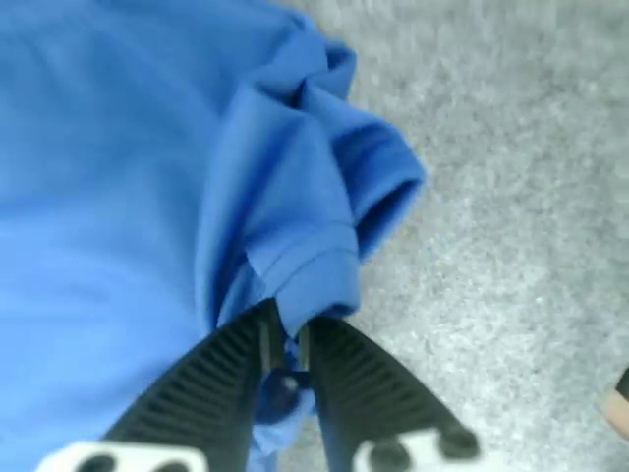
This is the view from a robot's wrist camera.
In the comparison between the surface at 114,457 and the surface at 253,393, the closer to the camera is the surface at 114,457.
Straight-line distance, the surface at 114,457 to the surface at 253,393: 3.8 centimeters.
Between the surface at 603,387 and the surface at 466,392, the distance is 5.3 centimeters.
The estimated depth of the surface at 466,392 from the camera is 17.7 centimeters.
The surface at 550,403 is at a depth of 17.6 centimeters.
